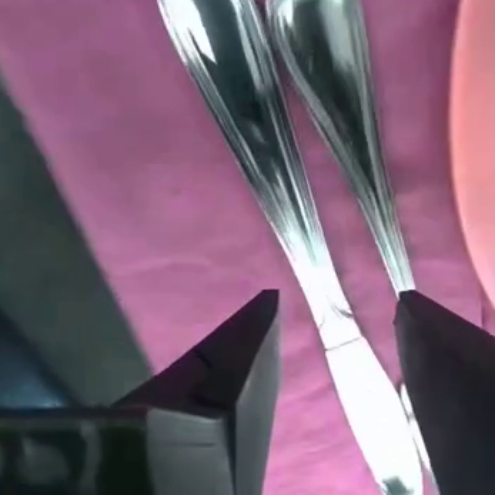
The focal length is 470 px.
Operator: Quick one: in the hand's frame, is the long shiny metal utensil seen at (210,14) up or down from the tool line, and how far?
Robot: Shift 6.6 centimeters up.
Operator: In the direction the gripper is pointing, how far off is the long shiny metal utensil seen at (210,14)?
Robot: 1.4 centimeters.
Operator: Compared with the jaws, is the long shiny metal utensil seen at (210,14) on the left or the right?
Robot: Confirmed: left.
